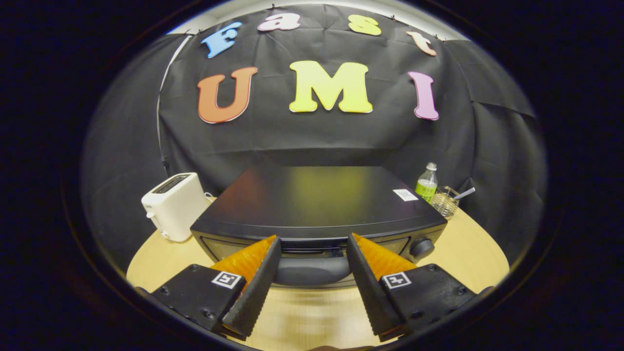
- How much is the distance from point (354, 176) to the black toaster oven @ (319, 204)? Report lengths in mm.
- 123 mm.
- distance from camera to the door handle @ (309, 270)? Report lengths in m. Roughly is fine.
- 0.11 m.
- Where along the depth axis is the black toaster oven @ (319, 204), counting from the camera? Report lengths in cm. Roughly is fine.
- 20 cm.
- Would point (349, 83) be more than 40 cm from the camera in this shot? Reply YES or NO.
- YES.
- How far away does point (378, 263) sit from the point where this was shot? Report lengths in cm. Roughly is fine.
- 9 cm.
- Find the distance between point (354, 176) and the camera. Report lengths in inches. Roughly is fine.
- 12 in.
